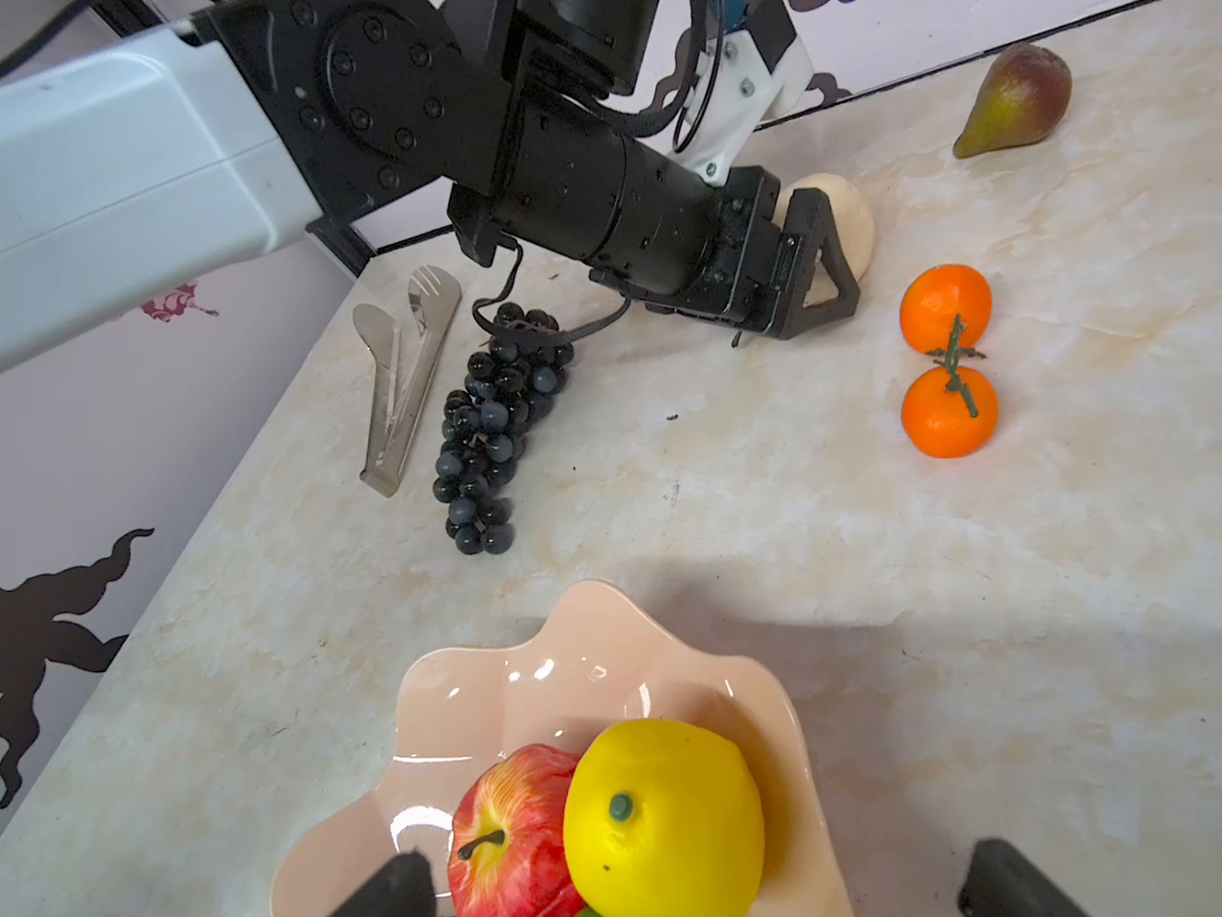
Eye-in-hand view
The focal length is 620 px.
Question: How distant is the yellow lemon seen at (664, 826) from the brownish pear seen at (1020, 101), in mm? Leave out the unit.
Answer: 406

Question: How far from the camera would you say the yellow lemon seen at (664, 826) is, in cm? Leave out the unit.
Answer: 18

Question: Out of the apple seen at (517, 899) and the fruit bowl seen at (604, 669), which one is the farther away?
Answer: fruit bowl

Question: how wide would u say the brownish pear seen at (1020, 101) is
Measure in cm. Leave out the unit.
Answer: 5

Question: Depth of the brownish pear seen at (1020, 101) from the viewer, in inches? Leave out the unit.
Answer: 14

